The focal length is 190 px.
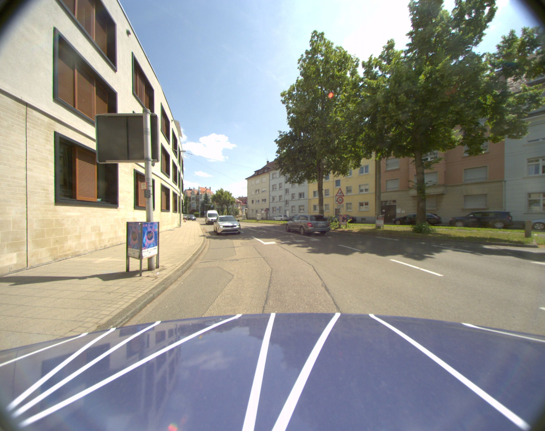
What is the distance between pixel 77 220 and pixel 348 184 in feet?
114

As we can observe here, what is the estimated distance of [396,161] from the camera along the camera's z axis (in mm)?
28106

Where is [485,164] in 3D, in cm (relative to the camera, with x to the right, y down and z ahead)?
(2336, -583, 2111)

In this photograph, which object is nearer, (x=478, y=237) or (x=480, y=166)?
(x=478, y=237)

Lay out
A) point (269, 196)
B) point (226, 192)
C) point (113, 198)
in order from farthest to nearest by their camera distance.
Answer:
point (226, 192)
point (269, 196)
point (113, 198)

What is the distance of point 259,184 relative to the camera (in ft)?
191

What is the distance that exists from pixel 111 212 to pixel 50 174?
287 centimetres

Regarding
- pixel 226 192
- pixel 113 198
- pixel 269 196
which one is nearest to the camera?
pixel 113 198

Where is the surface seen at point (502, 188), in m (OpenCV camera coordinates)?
(23.96, -3.08, 20.07)

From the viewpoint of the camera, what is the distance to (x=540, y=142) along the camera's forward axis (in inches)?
714

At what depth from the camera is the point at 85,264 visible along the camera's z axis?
5941 mm

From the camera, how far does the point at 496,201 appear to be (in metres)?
20.4

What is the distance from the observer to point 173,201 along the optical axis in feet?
65.7

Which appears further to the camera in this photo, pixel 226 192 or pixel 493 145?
pixel 226 192

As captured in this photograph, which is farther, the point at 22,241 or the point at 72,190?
the point at 72,190

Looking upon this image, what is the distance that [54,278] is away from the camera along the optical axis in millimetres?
4682

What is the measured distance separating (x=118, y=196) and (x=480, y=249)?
50.5ft

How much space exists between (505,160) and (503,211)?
679 centimetres

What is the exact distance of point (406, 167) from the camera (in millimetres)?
27030

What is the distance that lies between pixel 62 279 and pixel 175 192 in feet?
54.4

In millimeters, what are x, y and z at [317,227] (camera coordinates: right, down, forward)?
(2566, 572, 11214)

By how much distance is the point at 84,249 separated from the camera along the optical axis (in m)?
6.67

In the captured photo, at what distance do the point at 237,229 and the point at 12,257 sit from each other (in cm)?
1023
